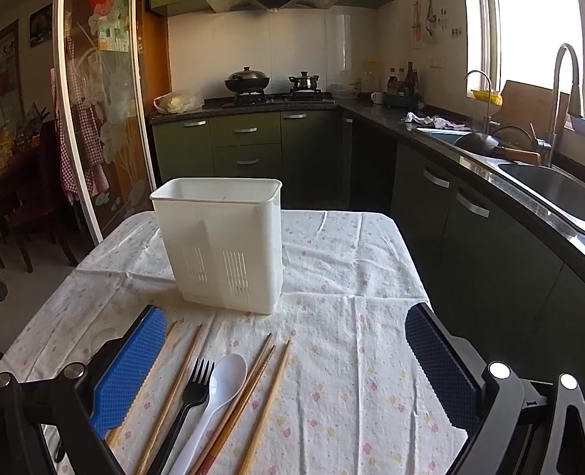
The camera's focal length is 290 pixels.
Operator: What depth does the camera see pixel (514, 260) at?
[a] 14 cm
[b] 26 cm
[c] 87 cm
[d] 48 cm
Robot: d
Operator: For the log: distance between pixel (245, 394) and pixel (514, 260)?
[a] 12 cm
[b] 56 cm
[c] 6 cm
[d] 26 cm
Robot: b
Operator: Tell me how far it is between pixel (367, 162) and pixel (503, 292).
[a] 104 cm
[b] 50 cm
[c] 12 cm
[d] 24 cm
Robot: a
Operator: Is the camera closer to pixel (94, 221) than to pixel (367, 162)?
[a] No
[b] Yes
Robot: b
Operator: How far back from pixel (245, 394) is pixel (132, 137) along the optical axis?
[a] 440 cm
[b] 820 cm
[c] 236 cm
[d] 127 cm
Robot: d
Operator: Say whether pixel (503, 292) sits closer to the lens than pixel (418, 248) does.
[a] No
[b] Yes
Robot: b
